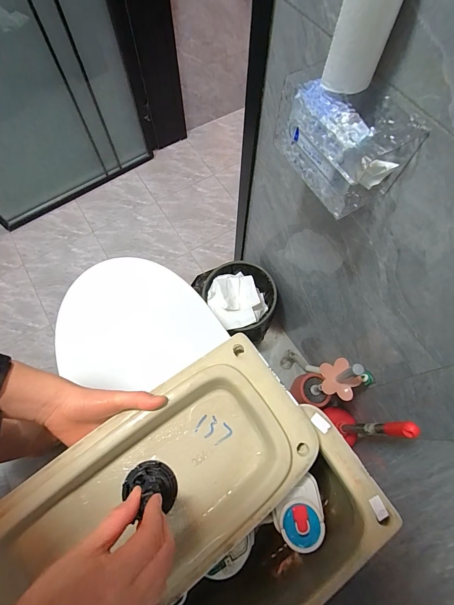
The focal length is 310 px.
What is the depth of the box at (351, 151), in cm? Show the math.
Edge pixels: (291, 73), (388, 189)
True span ≈ 21.2 cm
Apparent span = sqrt((388 - 291)^2 + (189 - 73)^2) = 151 px
Distance = focal length * true span / apparent span = 310 * 21.2 / 151 = 43.5 cm
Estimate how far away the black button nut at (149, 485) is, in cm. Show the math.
Edge pixels: (140, 463), (140, 521)
True span ≈ 6.4 cm
Apparent span = 521 - 463 = 58 px
Distance = focal length * true span / apparent span = 310 * 6.4 / 58 = 34.2 cm
